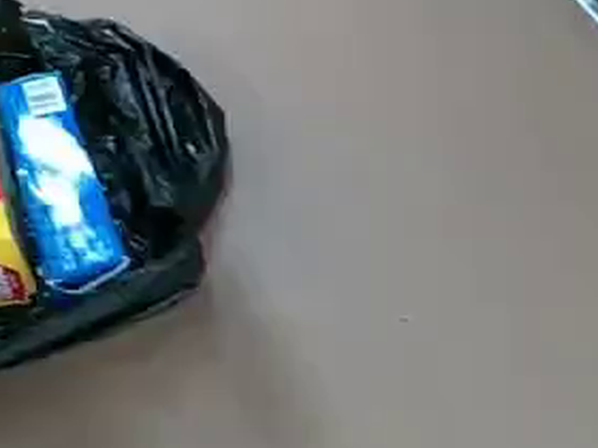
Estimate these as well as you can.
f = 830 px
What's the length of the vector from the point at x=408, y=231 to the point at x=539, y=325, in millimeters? My estimate is 114mm.
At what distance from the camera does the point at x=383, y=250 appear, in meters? 0.64m or so.
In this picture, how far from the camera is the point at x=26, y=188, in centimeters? That's 58cm.
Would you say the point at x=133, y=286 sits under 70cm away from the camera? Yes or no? Yes.
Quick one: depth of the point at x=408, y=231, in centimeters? Roughly 65cm from the viewpoint.
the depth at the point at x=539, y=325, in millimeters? 614mm or so.
